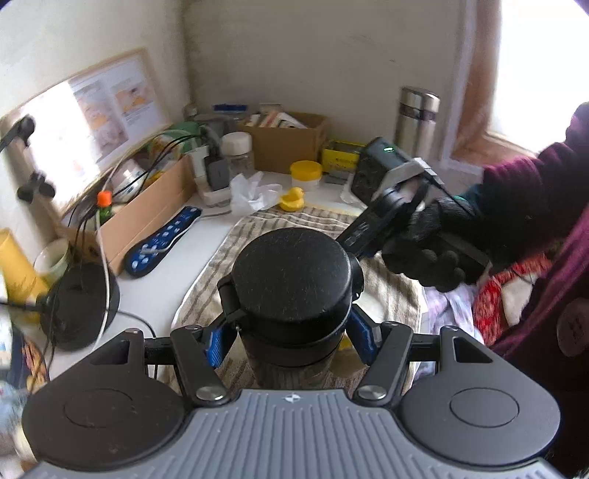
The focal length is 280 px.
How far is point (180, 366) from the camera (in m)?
0.07
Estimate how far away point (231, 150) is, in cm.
55.8
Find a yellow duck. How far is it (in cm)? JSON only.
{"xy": [292, 198], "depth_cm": 50.9}
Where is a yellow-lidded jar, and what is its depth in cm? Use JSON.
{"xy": [305, 174], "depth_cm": 56.0}
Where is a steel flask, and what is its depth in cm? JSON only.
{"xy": [415, 122], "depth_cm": 44.5}
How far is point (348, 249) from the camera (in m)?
0.20
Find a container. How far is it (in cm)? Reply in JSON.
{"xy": [290, 279], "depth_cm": 11.5}
